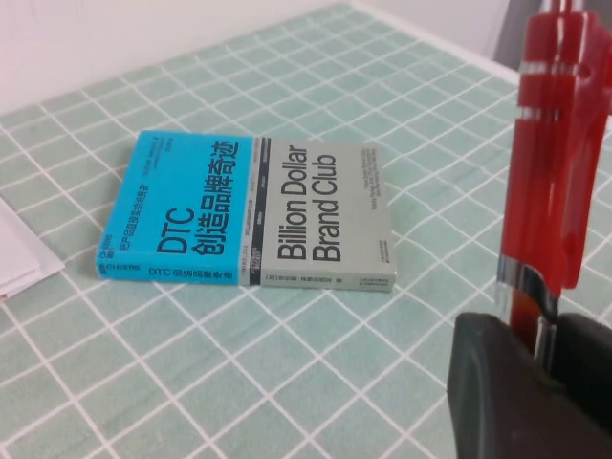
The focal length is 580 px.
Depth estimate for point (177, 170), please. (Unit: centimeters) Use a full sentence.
The distance between the lens and point (177, 170) is 52.3 cm.
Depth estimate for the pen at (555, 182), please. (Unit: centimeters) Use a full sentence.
The distance between the lens and the pen at (555, 182) is 10.0 cm.
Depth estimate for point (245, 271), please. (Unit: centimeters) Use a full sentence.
The distance between the lens and point (245, 271) is 44.5 cm.
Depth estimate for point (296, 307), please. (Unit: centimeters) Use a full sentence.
The distance between the lens and point (296, 307) is 44.2 cm.
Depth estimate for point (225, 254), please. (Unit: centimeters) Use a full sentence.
The distance between the lens and point (225, 254) is 44.9 cm.
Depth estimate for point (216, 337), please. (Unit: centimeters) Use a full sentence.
The distance between the lens and point (216, 337) is 41.7 cm.
